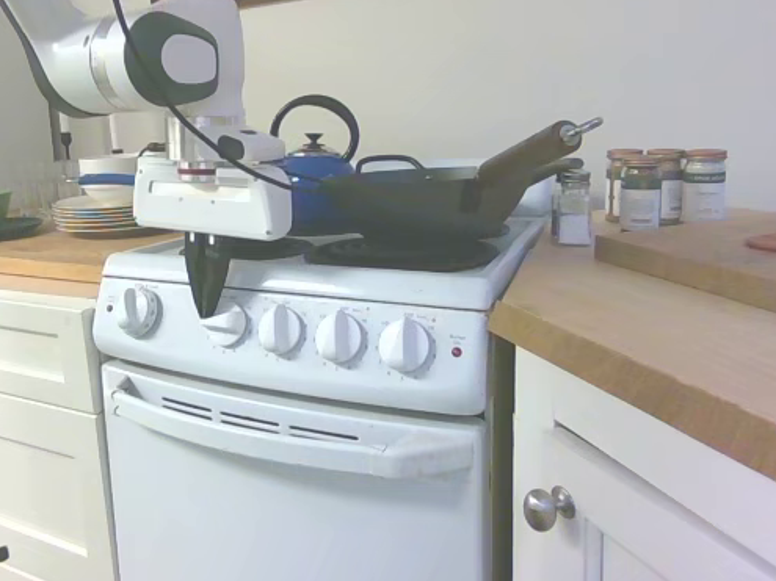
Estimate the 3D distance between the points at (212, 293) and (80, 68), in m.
0.270
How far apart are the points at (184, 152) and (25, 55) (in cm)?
17.8
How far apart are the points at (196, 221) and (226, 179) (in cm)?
6.5
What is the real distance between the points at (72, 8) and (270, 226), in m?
0.292
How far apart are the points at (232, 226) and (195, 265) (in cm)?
7.7
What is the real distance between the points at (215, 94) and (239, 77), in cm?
3.7
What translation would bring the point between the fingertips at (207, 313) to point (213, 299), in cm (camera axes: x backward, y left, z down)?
1.1, -0.9, -1.7
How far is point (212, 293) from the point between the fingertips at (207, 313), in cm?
3.1
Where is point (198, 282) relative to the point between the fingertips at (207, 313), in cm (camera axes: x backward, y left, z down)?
1.1, 0.9, -3.7
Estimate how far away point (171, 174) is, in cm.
68.3
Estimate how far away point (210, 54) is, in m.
0.595
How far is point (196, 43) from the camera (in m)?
0.576
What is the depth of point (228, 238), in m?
0.677
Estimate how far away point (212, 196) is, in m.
0.658
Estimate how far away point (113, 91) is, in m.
0.564
